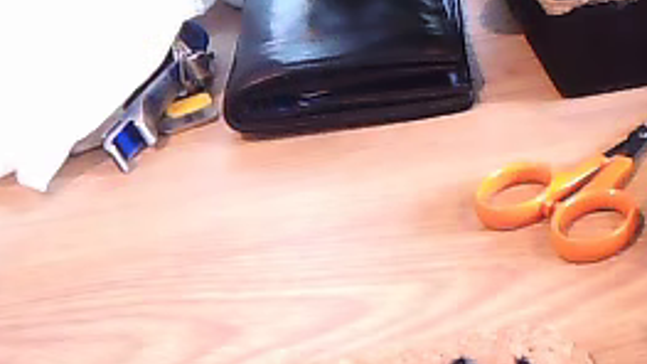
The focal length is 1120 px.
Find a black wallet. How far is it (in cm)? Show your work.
Location: (377, 52)
Endpoints: (238, 52), (464, 38)
Size in the image = √((464 − 238)² + (52 − 38)²) = 226 px
Actual size ≈ 8.8 cm
Depth = focal length × actual size ÷ size in the image = 1120 × 8.8 ÷ 226 = 43.6 cm
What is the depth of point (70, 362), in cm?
33.2
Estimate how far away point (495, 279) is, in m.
0.342
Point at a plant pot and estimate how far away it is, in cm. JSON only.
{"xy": [618, 40], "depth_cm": 41.3}
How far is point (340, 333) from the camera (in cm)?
32.9
